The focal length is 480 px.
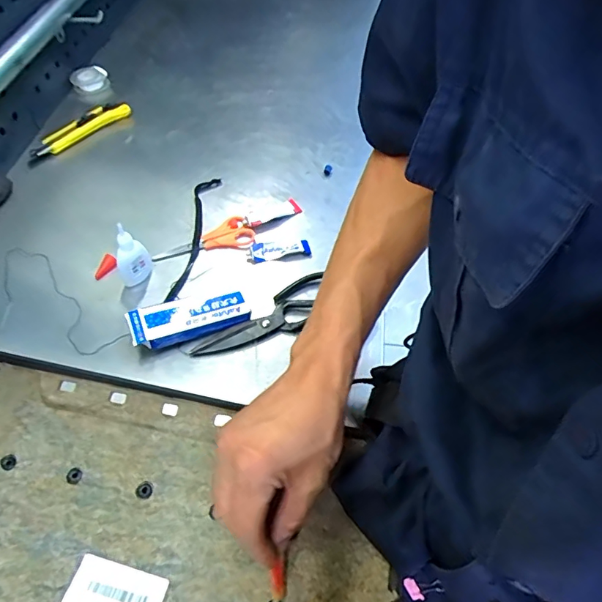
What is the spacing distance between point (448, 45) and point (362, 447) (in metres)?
0.30

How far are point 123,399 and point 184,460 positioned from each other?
0.08 meters

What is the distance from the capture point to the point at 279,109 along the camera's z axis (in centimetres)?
80.5

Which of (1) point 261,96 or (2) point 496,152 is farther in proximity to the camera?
(1) point 261,96

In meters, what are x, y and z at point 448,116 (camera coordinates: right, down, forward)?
(0.080, -0.100, 0.259)

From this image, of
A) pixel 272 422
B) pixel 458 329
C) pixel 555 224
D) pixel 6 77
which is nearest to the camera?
pixel 555 224

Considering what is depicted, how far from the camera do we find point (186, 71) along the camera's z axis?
880mm

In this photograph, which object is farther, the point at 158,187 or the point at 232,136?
the point at 232,136

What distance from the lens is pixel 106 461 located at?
39.8cm

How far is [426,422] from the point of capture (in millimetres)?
303

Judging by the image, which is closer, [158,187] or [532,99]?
[532,99]

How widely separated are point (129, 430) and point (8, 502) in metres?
0.10

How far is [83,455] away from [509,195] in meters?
0.38

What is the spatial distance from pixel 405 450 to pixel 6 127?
63.3 cm

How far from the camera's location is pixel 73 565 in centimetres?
35.7

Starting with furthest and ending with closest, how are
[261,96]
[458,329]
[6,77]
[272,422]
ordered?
1. [261,96]
2. [6,77]
3. [272,422]
4. [458,329]

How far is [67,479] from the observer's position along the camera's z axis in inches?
15.39

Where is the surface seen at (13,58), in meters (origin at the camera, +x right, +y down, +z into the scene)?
(-0.346, -0.291, 0.574)

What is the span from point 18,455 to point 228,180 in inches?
16.97

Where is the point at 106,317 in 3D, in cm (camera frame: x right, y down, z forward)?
(-21.6, 1.8, 53.0)

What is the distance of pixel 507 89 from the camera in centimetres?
20.0

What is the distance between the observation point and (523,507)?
0.705ft

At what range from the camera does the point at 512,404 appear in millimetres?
255
